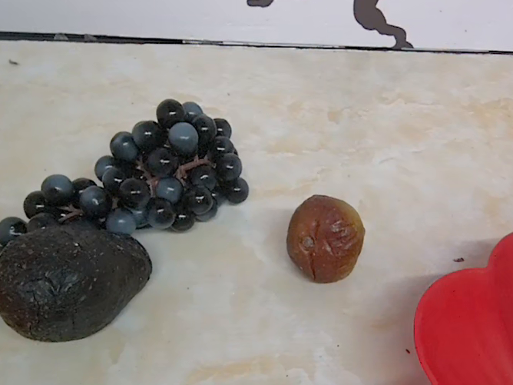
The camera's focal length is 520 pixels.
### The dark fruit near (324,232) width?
Approximately 4.6 centimetres

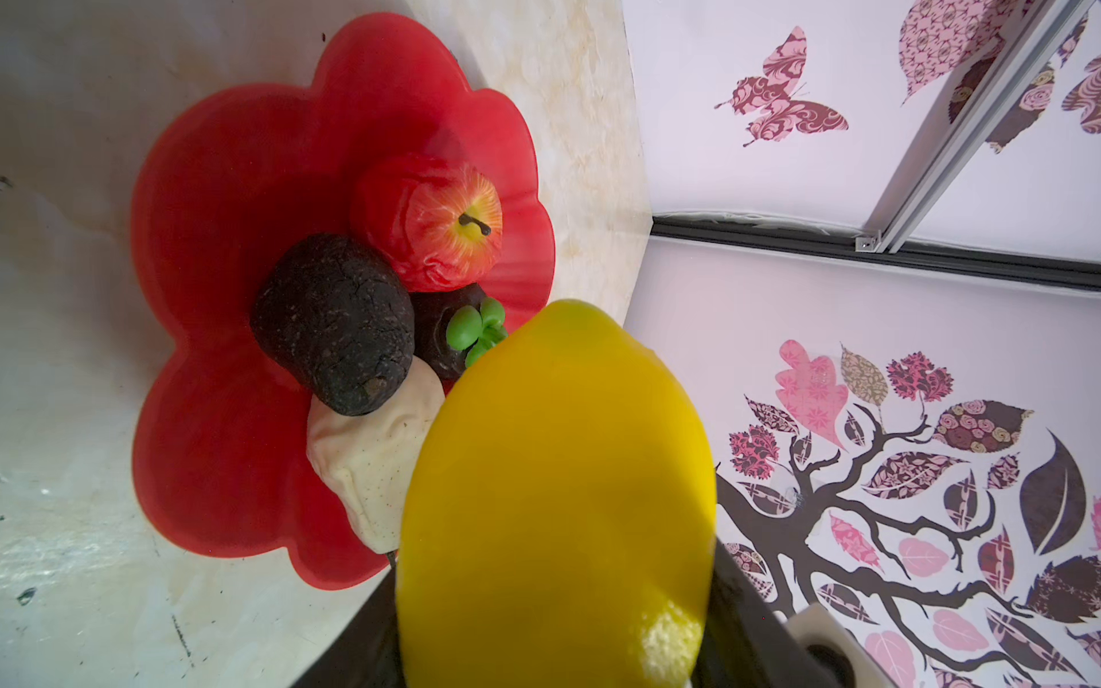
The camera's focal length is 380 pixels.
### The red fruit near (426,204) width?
Approximately 7.1 centimetres

